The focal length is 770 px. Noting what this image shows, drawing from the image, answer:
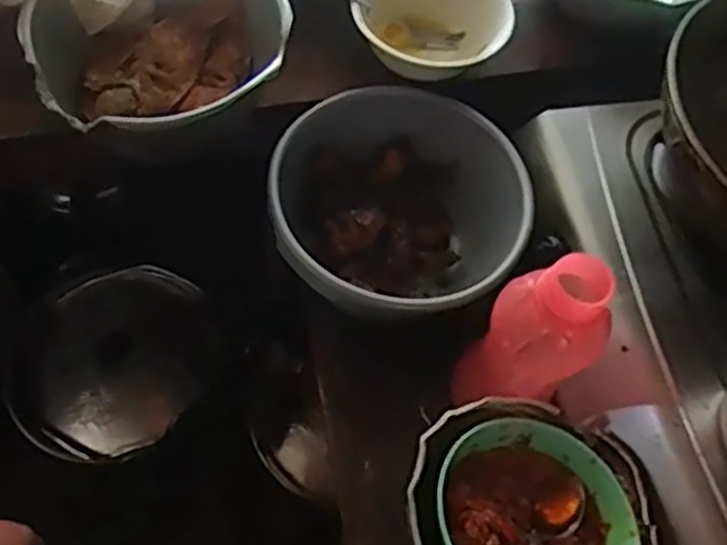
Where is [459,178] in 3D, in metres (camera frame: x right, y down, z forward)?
(0.096, -0.098, 0.812)

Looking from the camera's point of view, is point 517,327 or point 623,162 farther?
point 623,162

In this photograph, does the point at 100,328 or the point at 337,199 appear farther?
the point at 100,328

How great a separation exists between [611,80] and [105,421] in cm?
90.9

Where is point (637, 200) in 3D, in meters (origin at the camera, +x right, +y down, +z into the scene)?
(0.250, -0.068, 0.754)

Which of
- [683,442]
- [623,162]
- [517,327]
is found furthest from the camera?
[623,162]

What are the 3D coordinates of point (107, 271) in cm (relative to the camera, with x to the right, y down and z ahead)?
(-47.4, -0.1, 138.5)

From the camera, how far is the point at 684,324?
0.710 metres

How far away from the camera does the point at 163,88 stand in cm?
71.7

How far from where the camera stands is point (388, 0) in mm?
807

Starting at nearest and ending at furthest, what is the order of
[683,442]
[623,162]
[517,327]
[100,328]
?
[517,327], [683,442], [623,162], [100,328]

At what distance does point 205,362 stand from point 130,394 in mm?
134

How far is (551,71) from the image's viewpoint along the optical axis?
800mm

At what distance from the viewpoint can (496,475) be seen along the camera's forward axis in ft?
2.179

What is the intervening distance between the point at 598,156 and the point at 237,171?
69.3 centimetres

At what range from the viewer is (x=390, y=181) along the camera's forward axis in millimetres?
822

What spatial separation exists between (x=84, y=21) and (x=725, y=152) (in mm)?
571

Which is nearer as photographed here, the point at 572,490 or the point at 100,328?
the point at 572,490

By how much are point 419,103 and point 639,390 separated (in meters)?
0.328

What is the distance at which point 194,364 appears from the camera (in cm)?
127.5

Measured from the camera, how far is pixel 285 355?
1.273 metres

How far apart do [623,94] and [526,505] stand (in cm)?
40.7

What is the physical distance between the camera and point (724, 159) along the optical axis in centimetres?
65.9
